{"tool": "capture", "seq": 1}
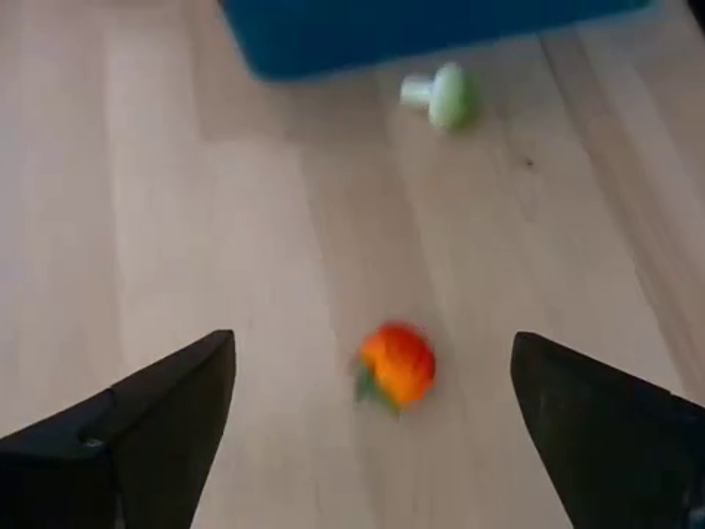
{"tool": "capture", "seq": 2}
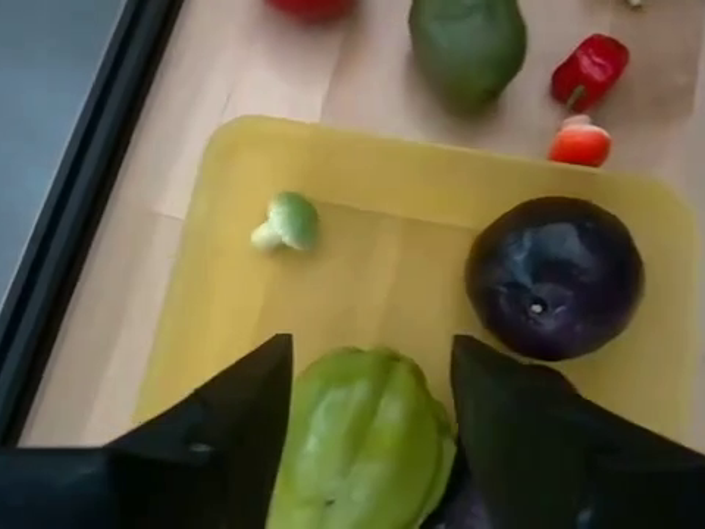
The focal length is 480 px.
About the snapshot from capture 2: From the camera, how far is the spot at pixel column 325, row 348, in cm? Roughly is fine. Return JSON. {"estimate_cm": 23}
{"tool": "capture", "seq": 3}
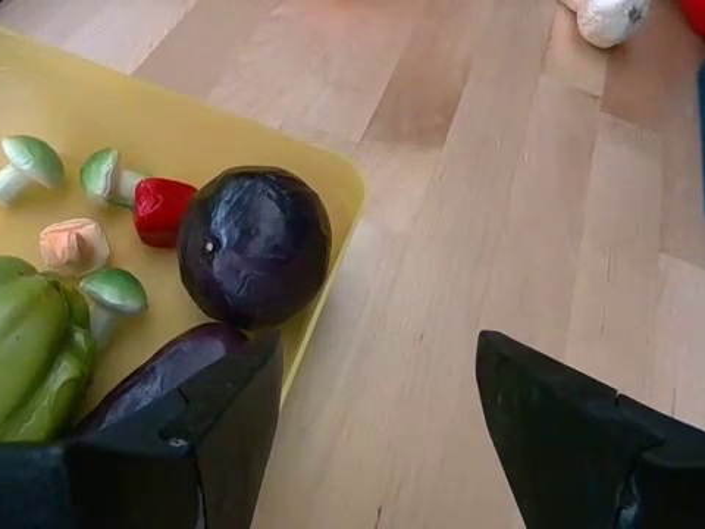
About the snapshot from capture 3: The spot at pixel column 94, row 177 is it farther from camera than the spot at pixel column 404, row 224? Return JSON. {"estimate": false}
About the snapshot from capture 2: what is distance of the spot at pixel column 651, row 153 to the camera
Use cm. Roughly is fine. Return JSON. {"estimate_cm": 25}
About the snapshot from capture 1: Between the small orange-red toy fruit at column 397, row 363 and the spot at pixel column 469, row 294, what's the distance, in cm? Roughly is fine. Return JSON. {"estimate_cm": 6}
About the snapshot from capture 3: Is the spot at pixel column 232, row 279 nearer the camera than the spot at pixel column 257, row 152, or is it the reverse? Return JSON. {"estimate": "spot at pixel column 232, row 279"}
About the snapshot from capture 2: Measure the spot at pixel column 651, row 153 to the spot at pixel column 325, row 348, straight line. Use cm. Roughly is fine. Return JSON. {"estimate_cm": 19}
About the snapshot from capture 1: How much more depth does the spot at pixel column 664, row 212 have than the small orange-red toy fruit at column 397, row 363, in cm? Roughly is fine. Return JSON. {"estimate_cm": 6}
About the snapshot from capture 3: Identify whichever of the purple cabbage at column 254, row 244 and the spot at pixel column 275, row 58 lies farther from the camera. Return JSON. {"estimate": "spot at pixel column 275, row 58"}
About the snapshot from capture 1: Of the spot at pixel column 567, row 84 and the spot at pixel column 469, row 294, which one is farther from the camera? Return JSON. {"estimate": "spot at pixel column 567, row 84"}
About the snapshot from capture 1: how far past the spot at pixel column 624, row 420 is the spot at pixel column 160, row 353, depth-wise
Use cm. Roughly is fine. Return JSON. {"estimate_cm": 13}
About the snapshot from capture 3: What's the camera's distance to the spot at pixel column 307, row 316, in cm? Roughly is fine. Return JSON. {"estimate_cm": 21}
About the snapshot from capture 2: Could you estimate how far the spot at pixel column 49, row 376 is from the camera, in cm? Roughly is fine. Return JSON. {"estimate_cm": 24}
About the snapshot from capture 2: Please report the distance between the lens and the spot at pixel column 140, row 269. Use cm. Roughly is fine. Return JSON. {"estimate_cm": 25}
